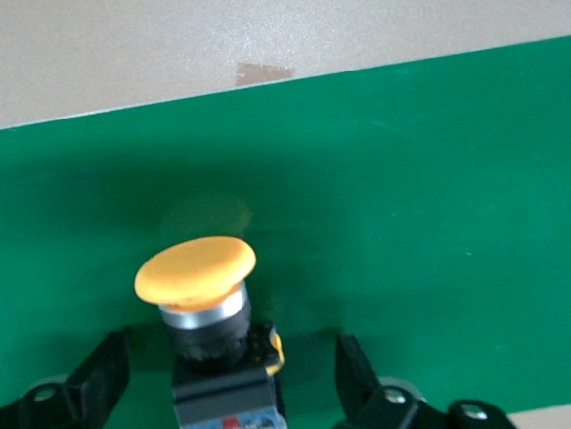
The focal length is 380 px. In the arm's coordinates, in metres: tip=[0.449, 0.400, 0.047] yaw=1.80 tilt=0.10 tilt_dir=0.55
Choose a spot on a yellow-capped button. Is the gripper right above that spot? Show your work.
Yellow-capped button: at (196, 272)
Where the gripper would land: (235, 346)
Offset right in the image ≈ -0.010 m
Offset up in the image ≈ 0.048 m
Image right, in the arm's axes = (cos(yaw), sin(yaw)) = (cos(1.80), sin(1.80)) = (-0.227, 0.974)
Image up, in the arm's axes = (-sin(yaw), cos(yaw)) = (-0.974, -0.227)
Move = offset right * image right + offset up * image up = -0.010 * (-0.227, 0.974) + 0.048 * (-0.974, -0.227) = (-0.044, -0.021) m
Goal = tip + move = (0.449, 0.400) + (-0.044, -0.021) = (0.405, 0.379) m
Length of the move = sqrt((-0.044)^2 + (-0.021)^2) = 0.049 m
Lined up (within 0.02 m)? 0.049 >= 0.02, so no
